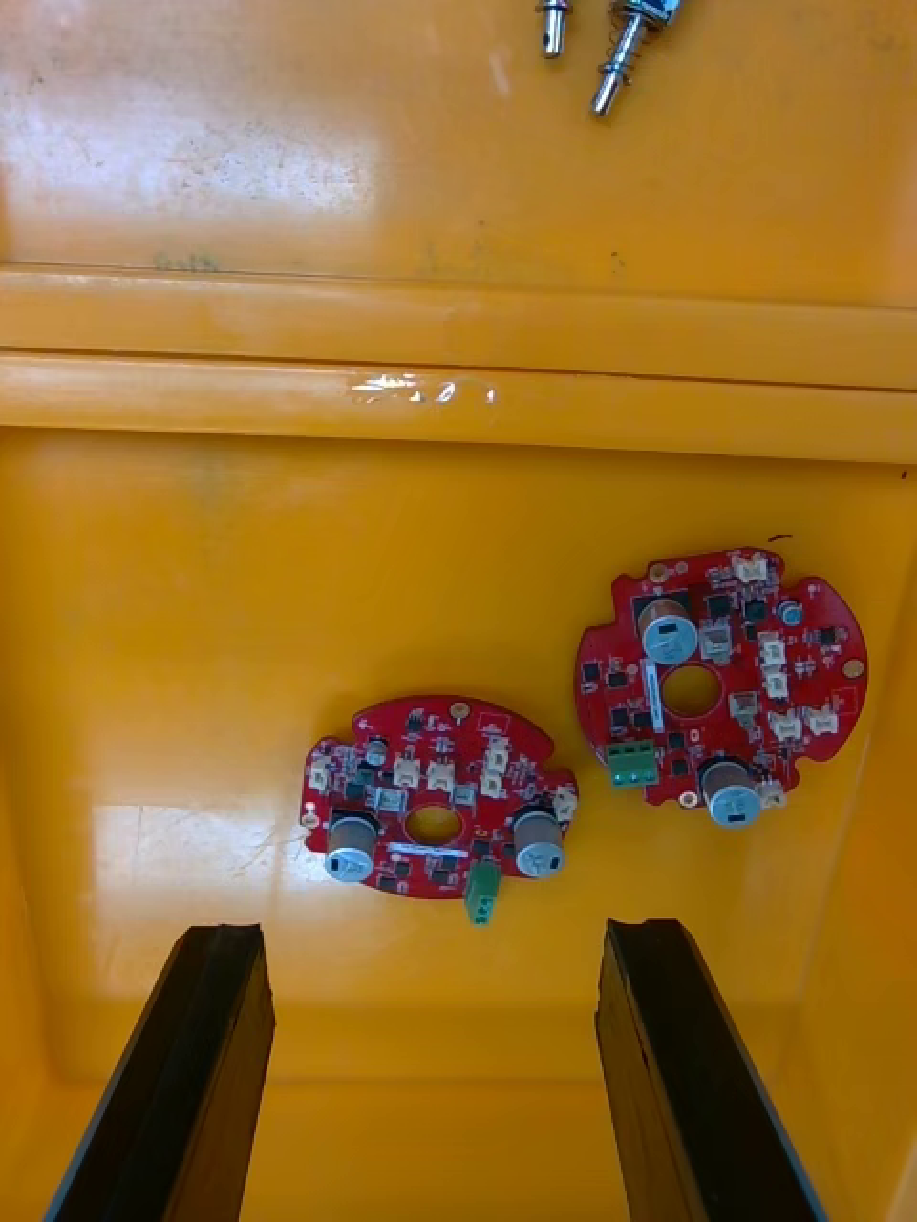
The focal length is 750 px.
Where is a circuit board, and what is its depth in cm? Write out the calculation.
Location: (782, 676)
Edge pixels: (614, 624), (837, 749)
Size in pixels = sqrt((837 - 614)^2 + (749 - 624)^2) = 256 px
Real size: about 8.4 cm
Distance = focal length * real size / size in pixels = 750 * 8.4 / 256 = 24.6 cm
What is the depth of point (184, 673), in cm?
24.7
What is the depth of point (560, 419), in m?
0.159
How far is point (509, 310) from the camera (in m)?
0.151
